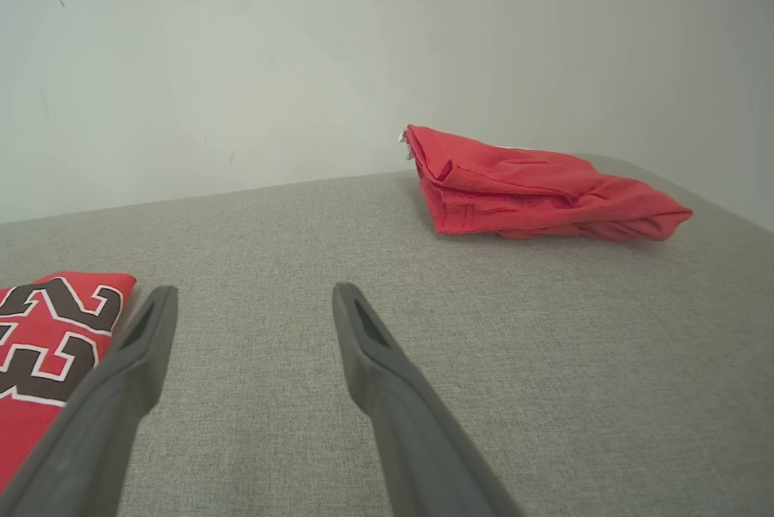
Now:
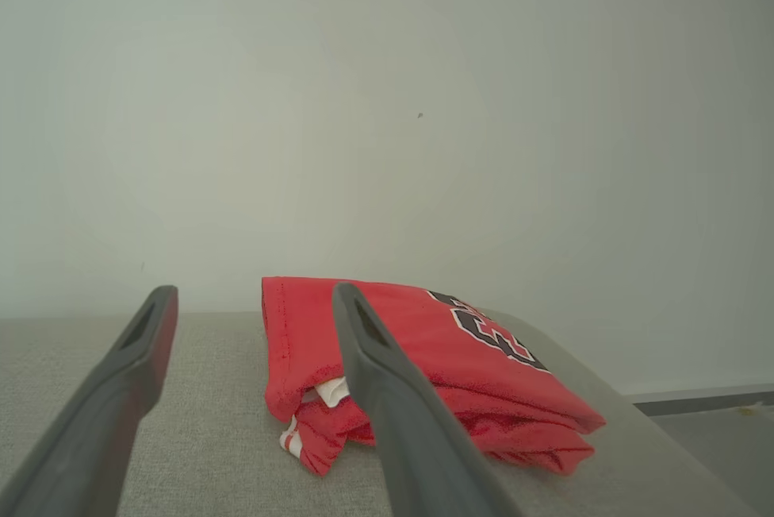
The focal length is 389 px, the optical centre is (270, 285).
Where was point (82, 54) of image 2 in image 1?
out of view
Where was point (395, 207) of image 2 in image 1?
[479, 63]
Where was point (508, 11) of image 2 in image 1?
out of view
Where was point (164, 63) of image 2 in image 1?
out of view
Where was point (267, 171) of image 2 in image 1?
[345, 39]
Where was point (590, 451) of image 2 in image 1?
[689, 214]
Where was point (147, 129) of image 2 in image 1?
[227, 11]
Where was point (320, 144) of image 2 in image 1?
[399, 2]
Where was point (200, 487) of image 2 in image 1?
[332, 267]
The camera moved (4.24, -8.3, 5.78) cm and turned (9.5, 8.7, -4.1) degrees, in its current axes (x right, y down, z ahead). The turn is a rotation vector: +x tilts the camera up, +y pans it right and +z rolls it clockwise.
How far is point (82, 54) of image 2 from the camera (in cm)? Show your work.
In image 1: out of view, so can't triangulate
Depth by eye ≈ 46.5 cm
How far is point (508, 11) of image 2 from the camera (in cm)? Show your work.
In image 1: out of view, so can't triangulate
Depth by eye ≈ 46.3 cm
